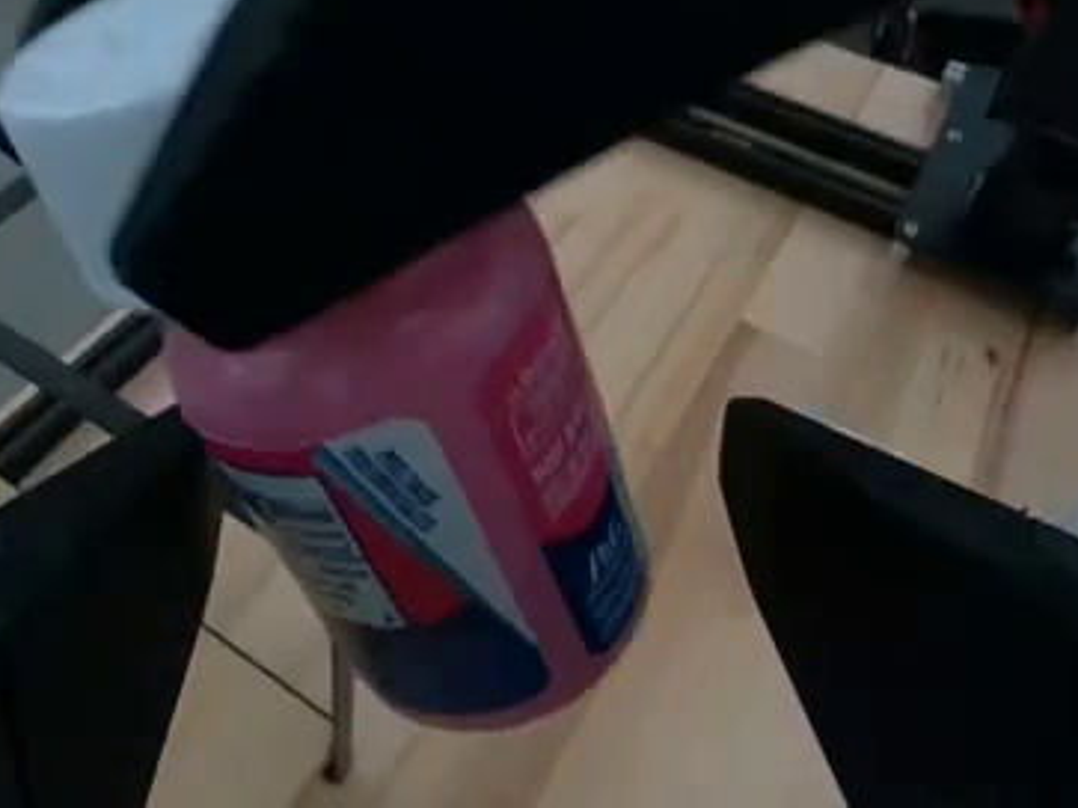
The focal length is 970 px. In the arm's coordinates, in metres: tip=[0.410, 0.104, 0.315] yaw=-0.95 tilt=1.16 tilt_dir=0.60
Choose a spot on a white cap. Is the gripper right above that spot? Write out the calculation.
White cap: at (117, 96)
Spot straight below the gripper: (490, 450)
Offset right in the picture ≈ -0.031 m
Offset up in the picture ≈ -0.011 m, ignoring height (the point only appears above the landing spot because of the viewpoint)
Picture right, in the arm's axes = (cos(yaw), sin(yaw)) = (cos(-0.95), sin(-0.95)) = (0.582, -0.813)
Picture up, in the arm's axes = (-sin(yaw), cos(yaw)) = (0.813, 0.582)
Move = offset right × picture right + offset up × picture up = -0.031 × (0.582, -0.813) + (-0.011) × (0.813, 0.582) = (-0.027, 0.019) m
Goal = tip + move = (0.410, 0.104) + (-0.027, 0.019) = (0.383, 0.123) m
Distance to move = √((-0.027)² + 0.019²) = 0.033 m
Lined up (within 0.02 m)? 0.033 ≥ 0.02, so no
